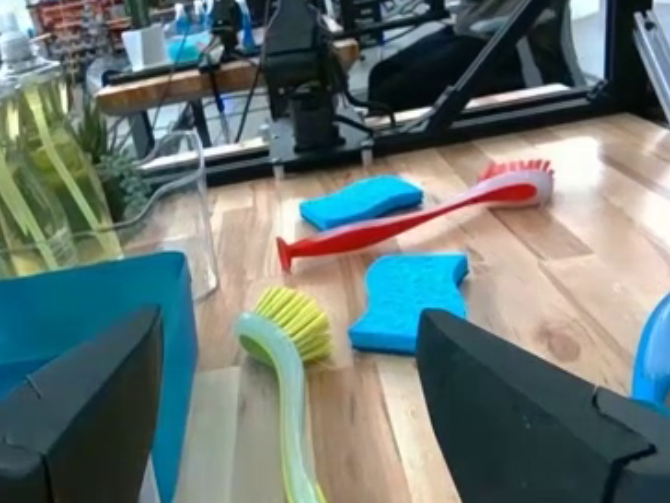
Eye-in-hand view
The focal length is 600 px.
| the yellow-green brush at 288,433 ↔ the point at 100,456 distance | 0.267 m |
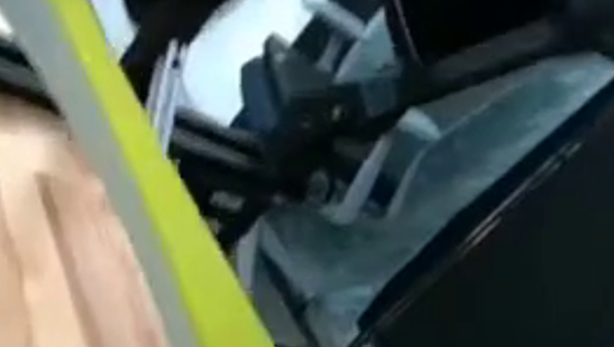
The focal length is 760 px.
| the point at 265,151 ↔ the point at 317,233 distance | 1.687 m |
